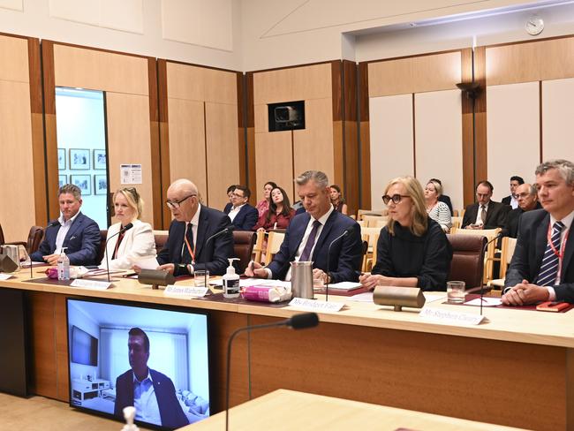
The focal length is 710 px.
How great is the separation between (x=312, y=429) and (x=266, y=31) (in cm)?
1064

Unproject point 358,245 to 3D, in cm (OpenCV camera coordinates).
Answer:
(44, 19, 439)

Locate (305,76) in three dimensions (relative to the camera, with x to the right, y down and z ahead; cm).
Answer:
(29, -225, 1152)

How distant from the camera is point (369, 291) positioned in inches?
148

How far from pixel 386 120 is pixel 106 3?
457cm

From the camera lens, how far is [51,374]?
176 inches

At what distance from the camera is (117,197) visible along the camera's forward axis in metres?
5.28

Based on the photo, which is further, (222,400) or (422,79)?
(422,79)

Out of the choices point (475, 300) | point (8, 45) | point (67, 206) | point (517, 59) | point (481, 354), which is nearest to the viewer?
point (481, 354)

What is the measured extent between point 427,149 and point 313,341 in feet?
26.8

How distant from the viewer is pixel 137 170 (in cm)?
1032

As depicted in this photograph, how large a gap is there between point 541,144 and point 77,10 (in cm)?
667

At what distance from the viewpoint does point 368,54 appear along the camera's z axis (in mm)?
11523

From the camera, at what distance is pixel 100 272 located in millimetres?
4789

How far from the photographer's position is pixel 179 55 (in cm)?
1095

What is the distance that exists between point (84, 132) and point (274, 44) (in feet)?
12.2

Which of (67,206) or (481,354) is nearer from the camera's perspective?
(481,354)

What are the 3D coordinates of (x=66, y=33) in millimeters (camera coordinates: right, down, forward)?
(-2890, -2392, 9352)

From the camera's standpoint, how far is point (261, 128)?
12.1m

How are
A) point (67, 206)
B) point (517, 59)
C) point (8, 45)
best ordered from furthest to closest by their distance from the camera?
point (517, 59)
point (8, 45)
point (67, 206)

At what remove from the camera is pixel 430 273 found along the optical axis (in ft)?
12.7

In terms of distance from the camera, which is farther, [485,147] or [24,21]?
[485,147]

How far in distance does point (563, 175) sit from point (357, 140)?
8341 mm
